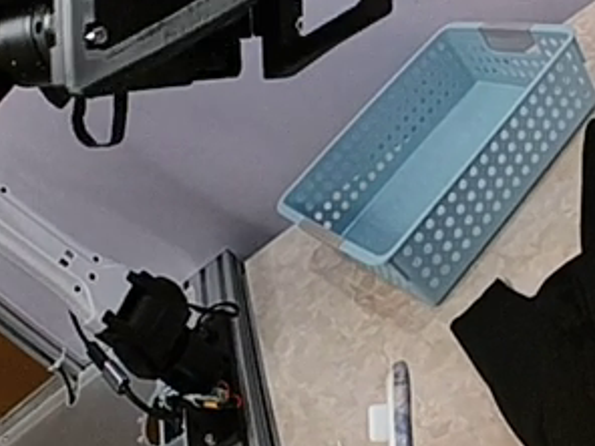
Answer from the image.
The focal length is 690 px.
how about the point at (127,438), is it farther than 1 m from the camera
no

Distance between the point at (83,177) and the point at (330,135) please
0.307 m

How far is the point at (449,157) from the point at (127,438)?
0.482 m

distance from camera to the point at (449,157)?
0.722 m

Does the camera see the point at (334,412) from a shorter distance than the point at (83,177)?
yes

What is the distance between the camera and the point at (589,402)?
0.408 m

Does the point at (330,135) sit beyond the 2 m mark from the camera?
no

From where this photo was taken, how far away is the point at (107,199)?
0.825 m

